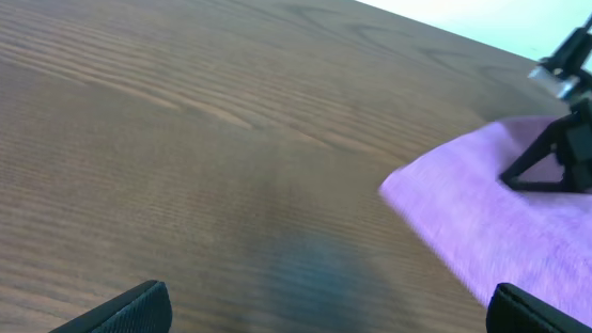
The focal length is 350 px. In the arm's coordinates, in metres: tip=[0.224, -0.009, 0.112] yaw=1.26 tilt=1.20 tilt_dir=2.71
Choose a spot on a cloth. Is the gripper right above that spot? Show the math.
Cloth: pixel (572, 246)
Going straight down, the gripper lands: below the picture
Gap right in the picture ≈ 0.265 m
Gap up in the picture ≈ 0.123 m
Picture right, in the arm's axes = (cos(yaw), sin(yaw)) = (cos(1.26), sin(1.26)) = (0.306, 0.952)
Picture up, in the arm's axes = (-sin(yaw), cos(yaw)) = (-0.952, 0.306)
Move = gap right × picture right + gap up × picture up = 0.265 × (0.306, 0.952) + 0.123 × (-0.952, 0.306) = (-0.036, 0.290) m
Goal = tip + move = (0.224, -0.009) + (-0.036, 0.290) = (0.188, 0.281) m
Length of the move = √((-0.036)² + 0.290²) = 0.292 m
Lined up (within 0.02 m)? 0.292 ≥ 0.02, so no
